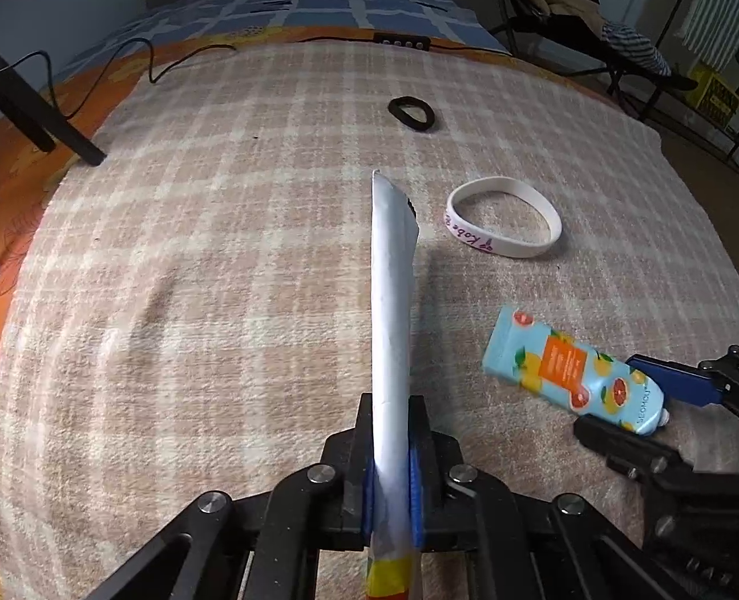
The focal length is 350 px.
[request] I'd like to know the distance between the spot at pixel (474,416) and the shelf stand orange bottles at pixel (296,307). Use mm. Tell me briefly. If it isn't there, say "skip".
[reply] skip
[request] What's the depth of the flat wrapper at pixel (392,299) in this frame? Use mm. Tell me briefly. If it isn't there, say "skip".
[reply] Around 108 millimetres.
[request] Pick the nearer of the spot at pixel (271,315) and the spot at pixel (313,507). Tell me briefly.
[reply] The spot at pixel (313,507).
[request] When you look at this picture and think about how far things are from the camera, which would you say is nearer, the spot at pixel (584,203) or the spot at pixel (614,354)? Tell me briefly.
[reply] Going with the spot at pixel (614,354).
